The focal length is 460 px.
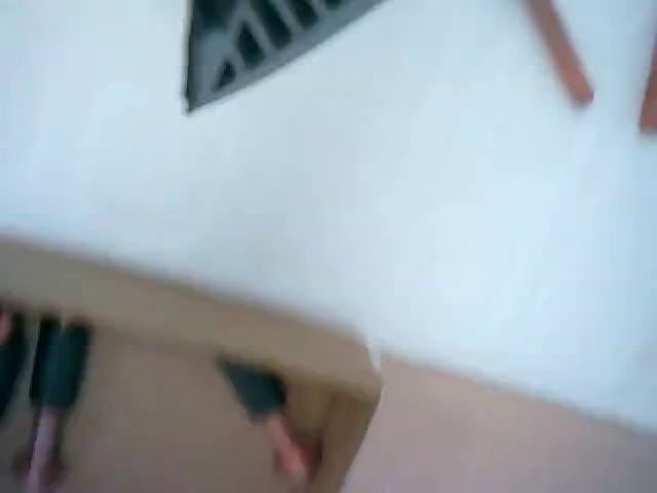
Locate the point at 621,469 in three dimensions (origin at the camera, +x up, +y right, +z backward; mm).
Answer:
(-149, 194, -300)

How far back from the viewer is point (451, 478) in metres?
0.304

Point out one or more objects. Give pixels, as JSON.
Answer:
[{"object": "loose bolts", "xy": [559, 52]}]

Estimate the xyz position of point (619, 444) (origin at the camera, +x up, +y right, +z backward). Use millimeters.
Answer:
(-134, 194, -304)

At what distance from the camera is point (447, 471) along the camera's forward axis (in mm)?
305

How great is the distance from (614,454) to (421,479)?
0.416 feet

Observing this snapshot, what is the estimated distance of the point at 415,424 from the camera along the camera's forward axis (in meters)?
0.311

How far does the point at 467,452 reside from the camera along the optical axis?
307 millimetres

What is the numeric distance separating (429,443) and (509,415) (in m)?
0.056

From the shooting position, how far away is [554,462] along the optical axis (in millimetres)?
303

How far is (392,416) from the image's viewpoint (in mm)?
312

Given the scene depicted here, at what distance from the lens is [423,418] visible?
0.312m

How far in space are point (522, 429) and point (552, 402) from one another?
2.8 cm

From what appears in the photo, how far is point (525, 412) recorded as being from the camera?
31.1cm
